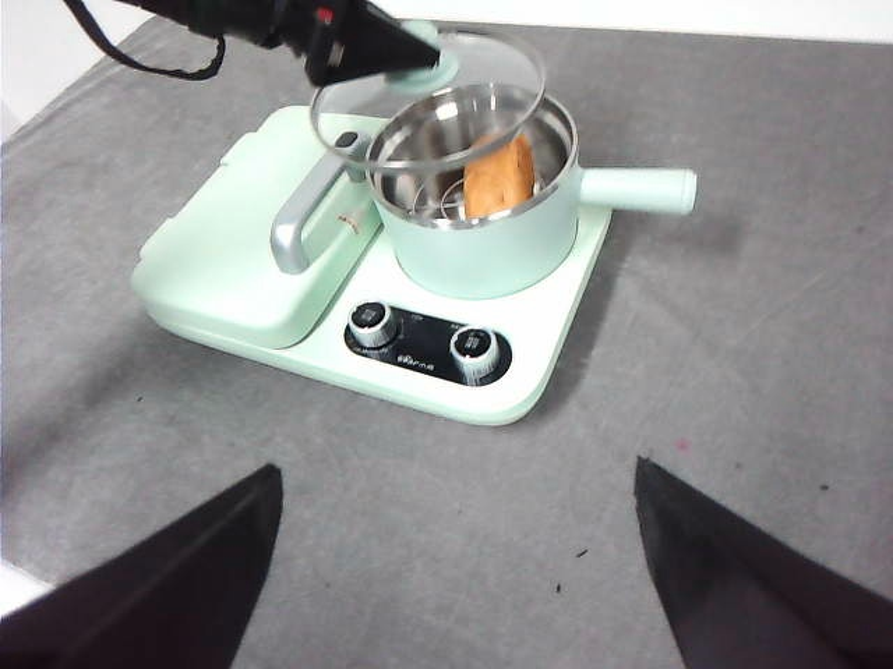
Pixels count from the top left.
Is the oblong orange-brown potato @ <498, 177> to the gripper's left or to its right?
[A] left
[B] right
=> [B] right
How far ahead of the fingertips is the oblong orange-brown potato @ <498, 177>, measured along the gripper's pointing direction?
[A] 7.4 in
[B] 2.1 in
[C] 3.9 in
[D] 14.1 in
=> [D] 14.1 in
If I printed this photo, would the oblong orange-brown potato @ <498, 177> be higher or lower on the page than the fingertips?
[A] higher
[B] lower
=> [A] higher
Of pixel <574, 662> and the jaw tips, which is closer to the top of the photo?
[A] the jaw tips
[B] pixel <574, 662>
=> [A] the jaw tips
